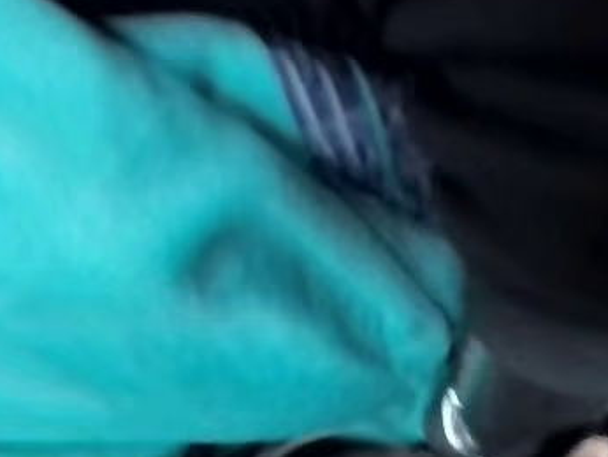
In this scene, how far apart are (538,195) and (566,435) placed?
6.8 cm

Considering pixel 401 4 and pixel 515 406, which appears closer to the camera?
pixel 401 4

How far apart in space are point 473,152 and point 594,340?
35 millimetres

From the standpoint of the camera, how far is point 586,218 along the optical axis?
6.7cm

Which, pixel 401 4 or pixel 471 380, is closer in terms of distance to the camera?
pixel 401 4

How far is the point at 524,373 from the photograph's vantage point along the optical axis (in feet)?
0.314

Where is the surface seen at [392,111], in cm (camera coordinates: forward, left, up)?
(8.5, -1.3, 1.7)

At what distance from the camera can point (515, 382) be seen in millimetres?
100

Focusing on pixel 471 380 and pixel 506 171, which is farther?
pixel 471 380

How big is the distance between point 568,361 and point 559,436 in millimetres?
33

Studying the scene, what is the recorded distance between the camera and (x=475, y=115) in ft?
0.220

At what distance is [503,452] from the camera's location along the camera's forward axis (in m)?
0.114

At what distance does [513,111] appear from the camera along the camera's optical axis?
0.072 meters

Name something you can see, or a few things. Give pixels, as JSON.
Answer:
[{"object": "teal cloth", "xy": [57, 239]}]

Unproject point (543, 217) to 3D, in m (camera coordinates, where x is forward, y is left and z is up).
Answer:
(0.069, -0.030, 0.001)

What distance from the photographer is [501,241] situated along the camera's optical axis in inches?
2.82

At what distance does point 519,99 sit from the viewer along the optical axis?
0.233ft
